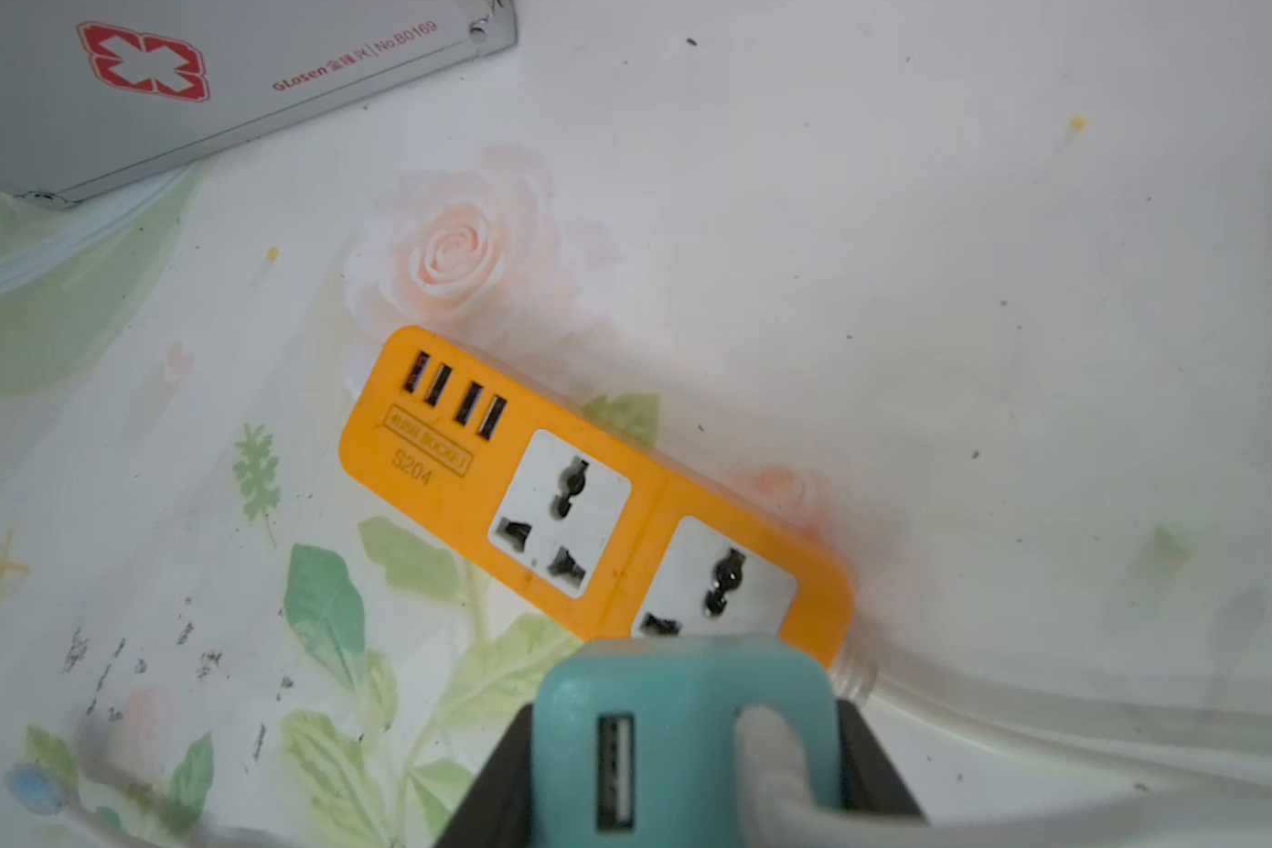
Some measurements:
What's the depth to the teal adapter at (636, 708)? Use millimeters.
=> Seen from the camera, the teal adapter at (636, 708) lies at a depth of 86 millimeters.
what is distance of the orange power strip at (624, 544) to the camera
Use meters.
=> Measured from the camera, the orange power strip at (624, 544) is 0.17 meters away.
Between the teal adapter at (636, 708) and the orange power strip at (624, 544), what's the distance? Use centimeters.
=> The distance from the teal adapter at (636, 708) to the orange power strip at (624, 544) is 8 centimeters.
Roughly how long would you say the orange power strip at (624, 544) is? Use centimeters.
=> The estimated length of the orange power strip at (624, 544) is 16 centimeters.
